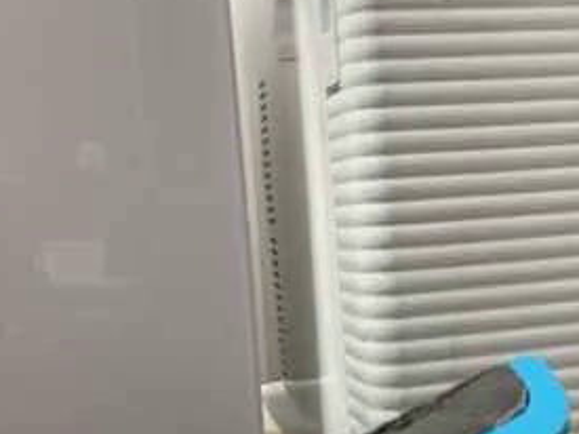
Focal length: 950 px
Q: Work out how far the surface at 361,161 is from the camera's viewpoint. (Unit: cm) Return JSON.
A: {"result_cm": 34.2}
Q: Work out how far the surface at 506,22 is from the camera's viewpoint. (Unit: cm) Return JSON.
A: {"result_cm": 34.3}
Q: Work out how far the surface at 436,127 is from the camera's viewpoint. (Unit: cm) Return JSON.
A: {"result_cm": 34.3}
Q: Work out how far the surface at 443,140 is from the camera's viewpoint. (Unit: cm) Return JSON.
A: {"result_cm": 34.3}
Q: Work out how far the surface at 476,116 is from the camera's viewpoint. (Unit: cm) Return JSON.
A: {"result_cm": 34.3}
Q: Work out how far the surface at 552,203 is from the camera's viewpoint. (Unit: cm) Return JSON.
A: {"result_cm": 34.6}
